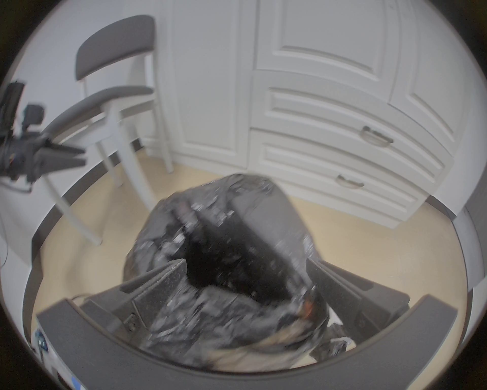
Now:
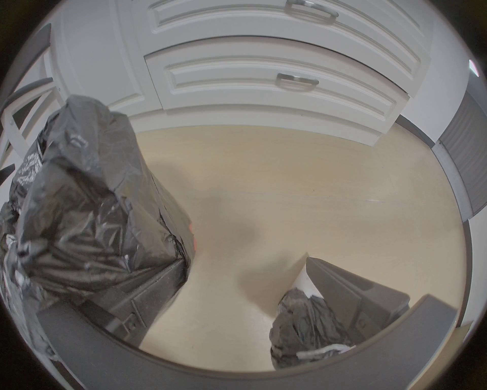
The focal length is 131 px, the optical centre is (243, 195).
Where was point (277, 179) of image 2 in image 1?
[320, 249]
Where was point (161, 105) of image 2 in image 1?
[246, 166]
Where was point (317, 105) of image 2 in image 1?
[358, 198]
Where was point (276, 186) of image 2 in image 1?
[319, 254]
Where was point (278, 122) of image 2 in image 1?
[327, 203]
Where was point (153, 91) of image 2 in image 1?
[245, 154]
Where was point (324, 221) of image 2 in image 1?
hidden
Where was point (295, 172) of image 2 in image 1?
[332, 246]
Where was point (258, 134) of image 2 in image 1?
[311, 209]
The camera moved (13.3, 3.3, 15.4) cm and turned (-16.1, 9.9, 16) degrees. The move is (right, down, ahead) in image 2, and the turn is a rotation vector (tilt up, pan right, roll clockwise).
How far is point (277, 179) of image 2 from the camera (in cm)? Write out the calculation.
Same point in image 1: (320, 249)
Lens distortion: too large to triangulate
Depth ≈ 30.2 cm
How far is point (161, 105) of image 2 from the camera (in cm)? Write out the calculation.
Same point in image 1: (246, 166)
Lens distortion: too large to triangulate
Depth ≈ 32.5 cm
